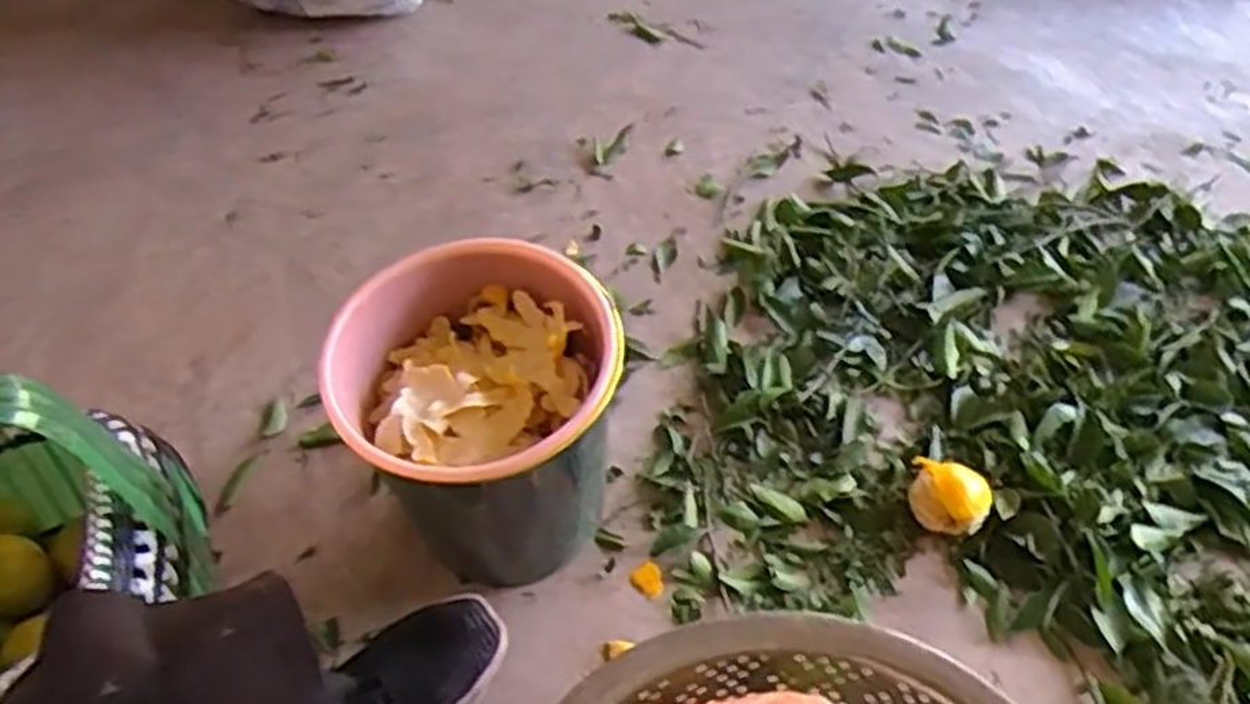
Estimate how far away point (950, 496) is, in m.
0.837
